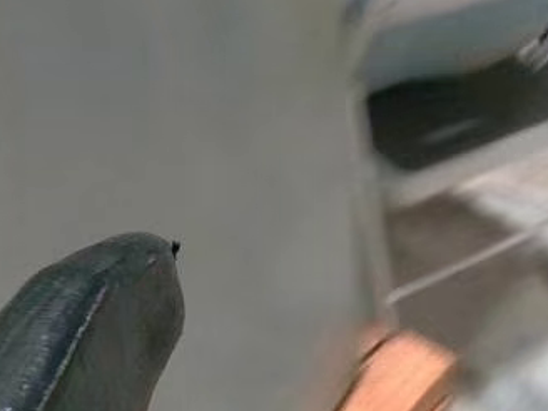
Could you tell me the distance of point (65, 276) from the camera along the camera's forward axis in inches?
3.13

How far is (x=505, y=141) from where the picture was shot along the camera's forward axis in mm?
882

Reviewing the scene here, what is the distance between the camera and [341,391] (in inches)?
31.35

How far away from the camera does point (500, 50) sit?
983 mm

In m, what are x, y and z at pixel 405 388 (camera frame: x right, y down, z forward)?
(0.162, 0.226, 0.815)

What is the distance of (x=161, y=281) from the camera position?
0.09m

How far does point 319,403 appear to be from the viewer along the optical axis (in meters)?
0.76

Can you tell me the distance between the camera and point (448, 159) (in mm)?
855

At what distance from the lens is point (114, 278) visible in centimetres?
7.7

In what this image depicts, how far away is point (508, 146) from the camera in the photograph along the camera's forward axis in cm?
88.7

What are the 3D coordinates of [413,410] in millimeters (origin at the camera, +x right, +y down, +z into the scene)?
(170, 250, 802)
